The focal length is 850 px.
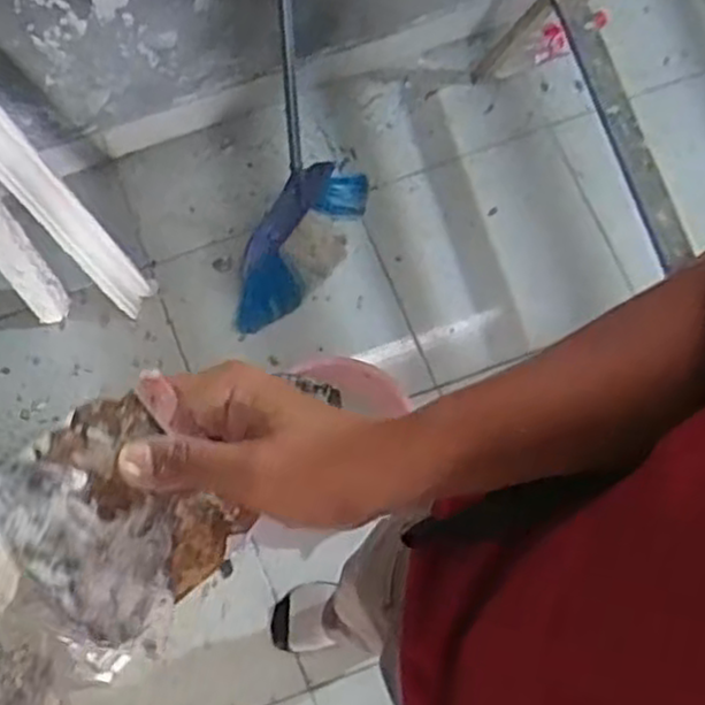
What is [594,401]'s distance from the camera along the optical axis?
1.353 ft

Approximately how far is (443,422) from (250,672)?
1104 millimetres

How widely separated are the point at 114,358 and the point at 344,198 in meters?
0.520

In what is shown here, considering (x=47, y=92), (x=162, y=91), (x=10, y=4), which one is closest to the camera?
(x=10, y=4)

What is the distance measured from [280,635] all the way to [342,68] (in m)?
1.092

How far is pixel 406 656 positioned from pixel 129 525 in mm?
217

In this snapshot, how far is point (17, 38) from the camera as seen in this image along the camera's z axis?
1.264m

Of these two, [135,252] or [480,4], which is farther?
[480,4]

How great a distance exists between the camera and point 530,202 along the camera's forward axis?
1659 millimetres

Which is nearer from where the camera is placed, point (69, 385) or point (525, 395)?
point (525, 395)

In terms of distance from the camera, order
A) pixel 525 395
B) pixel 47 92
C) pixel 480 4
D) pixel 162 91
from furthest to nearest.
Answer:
pixel 480 4 > pixel 162 91 > pixel 47 92 > pixel 525 395

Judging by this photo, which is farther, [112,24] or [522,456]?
[112,24]

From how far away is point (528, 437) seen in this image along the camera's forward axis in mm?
409

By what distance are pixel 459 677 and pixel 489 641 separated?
3.5 cm

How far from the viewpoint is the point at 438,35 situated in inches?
68.77

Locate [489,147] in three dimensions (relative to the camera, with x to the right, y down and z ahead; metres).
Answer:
(0.247, -0.375, 1.692)

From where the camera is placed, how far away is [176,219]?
5.241 feet

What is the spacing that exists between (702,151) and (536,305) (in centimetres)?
54.3

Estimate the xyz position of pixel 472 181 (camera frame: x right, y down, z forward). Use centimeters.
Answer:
(21.4, -31.1, 167.0)

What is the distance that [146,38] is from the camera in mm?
1388

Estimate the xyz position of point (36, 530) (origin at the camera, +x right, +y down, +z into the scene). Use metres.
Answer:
(-0.137, 0.077, 0.346)

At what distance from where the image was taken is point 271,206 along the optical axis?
1583 mm

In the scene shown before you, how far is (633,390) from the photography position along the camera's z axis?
0.411 m
